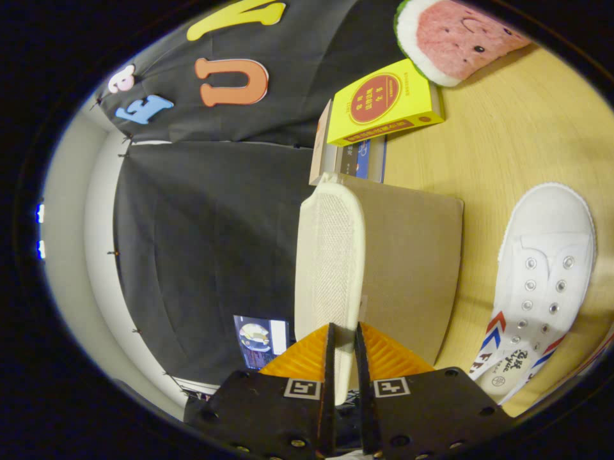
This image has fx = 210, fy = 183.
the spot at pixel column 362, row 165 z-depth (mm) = 411
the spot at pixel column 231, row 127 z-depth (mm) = 828
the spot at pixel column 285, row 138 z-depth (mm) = 905
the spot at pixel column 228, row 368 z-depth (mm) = 1122
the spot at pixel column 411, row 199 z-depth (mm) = 171
